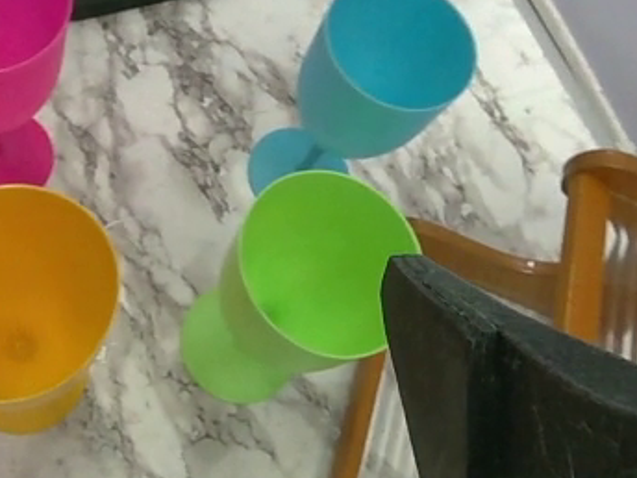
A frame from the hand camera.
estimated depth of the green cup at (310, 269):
39 cm
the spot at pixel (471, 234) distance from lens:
55 cm
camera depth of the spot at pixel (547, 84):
63 cm
